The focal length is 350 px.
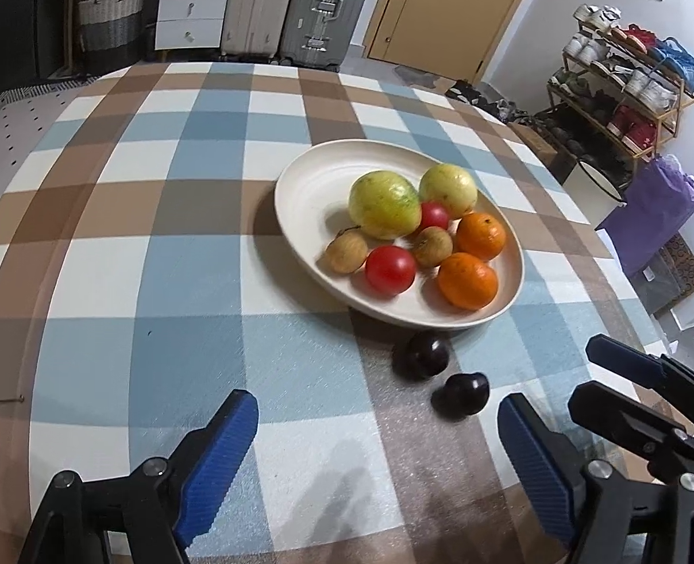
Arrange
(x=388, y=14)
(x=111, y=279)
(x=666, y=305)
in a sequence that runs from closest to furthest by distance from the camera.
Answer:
(x=111, y=279)
(x=666, y=305)
(x=388, y=14)

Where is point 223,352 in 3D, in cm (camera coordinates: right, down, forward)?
(-8.7, 4.8, 23.4)

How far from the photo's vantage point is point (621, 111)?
4.444ft

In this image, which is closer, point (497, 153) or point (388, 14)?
point (497, 153)

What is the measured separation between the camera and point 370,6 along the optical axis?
230.0 cm

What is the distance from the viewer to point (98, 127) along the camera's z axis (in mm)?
358

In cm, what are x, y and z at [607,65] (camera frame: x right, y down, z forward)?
(143.6, -127.6, 131.3)

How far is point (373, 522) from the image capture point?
7.27 inches

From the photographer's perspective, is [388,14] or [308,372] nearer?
[308,372]

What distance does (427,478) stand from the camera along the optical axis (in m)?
0.211

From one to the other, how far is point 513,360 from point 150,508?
1.011ft

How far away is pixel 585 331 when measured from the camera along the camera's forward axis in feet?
1.147

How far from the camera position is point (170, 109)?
418mm

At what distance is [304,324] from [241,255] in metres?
0.083

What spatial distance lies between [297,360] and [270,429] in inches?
2.13

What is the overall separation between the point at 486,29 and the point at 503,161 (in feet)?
9.964

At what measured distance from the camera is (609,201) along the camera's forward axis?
1318 millimetres
